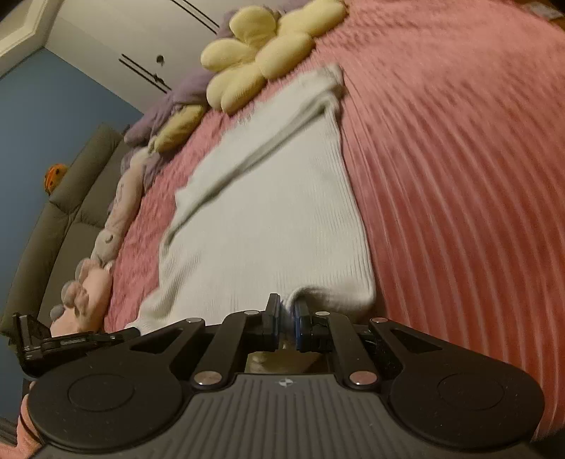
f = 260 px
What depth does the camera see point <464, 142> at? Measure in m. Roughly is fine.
Approx. 0.16 meters
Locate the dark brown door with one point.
The camera can't see the dark brown door from here.
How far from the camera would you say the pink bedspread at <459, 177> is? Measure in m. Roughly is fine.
Approx. 0.16 meters
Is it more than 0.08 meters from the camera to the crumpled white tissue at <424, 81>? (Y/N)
This image doesn't seem to have a crumpled white tissue in it.
